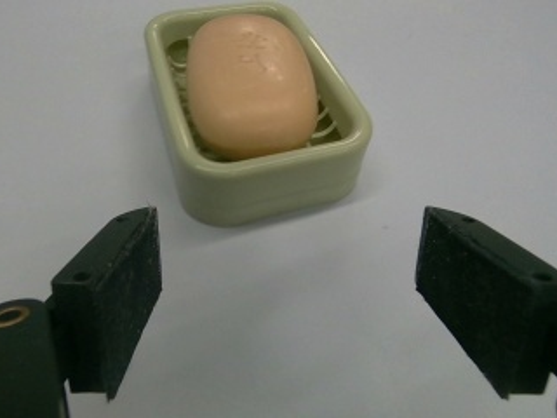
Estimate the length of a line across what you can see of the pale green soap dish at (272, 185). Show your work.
Physical size: about 8.8 cm
Opposite edges: (162, 128), (347, 85)
Apparent size = sqrt((347 - 162)^2 + (128 - 85)^2) = 190 px
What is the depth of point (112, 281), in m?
0.071
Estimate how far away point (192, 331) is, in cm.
14.1
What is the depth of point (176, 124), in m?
0.158
